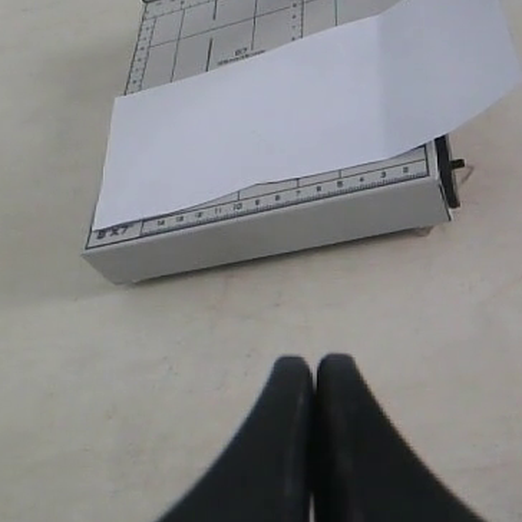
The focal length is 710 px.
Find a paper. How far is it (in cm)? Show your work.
Location: (360, 92)
Edge pixels: (102, 188), (506, 28)
Apparent size = √((506 - 102)² + (188 - 28)²) = 435 px
Actual size ≈ 21.4 cm
Depth = focal length × actual size / apparent size = 710 × 21.4 / 435 = 34.9 cm
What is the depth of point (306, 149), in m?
0.34
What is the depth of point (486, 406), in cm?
27.5
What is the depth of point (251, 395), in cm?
31.2
